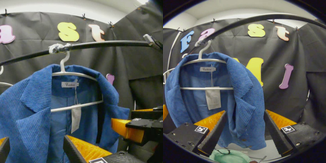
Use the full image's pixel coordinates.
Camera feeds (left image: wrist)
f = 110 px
Prompt: I need to know which is nearer the camera, the black rail @ (107,43) or point (111,63).
Response: black rail @ (107,43)

Prompt: I need to know which is nearer the camera, point (96,27) or point (112,138).
Response: point (112,138)

Prompt: I need to know which is nearer the camera, point (34,39) or point (58,122).
Response: point (58,122)

Prompt: I need to know which is nearer the camera, point (16,67) or point (55,78).
Response: point (55,78)

